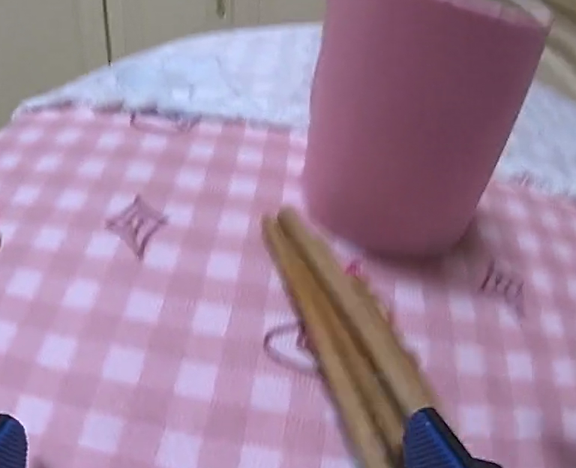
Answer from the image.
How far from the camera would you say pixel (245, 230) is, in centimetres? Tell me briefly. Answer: Pixel (245, 230) sits 18.9 cm from the camera.
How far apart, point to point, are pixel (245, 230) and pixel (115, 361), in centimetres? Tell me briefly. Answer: The Euclidean distance from pixel (245, 230) to pixel (115, 361) measures 7.6 cm.
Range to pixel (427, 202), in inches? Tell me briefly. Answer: The estimated depth of pixel (427, 202) from the camera is 6.6 in.
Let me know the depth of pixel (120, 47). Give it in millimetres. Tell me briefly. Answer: Pixel (120, 47) sits 1115 mm from the camera.
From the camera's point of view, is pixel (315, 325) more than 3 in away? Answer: yes
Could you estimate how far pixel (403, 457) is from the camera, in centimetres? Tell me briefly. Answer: In this image, the depth of pixel (403, 457) is roughly 12.1 cm.
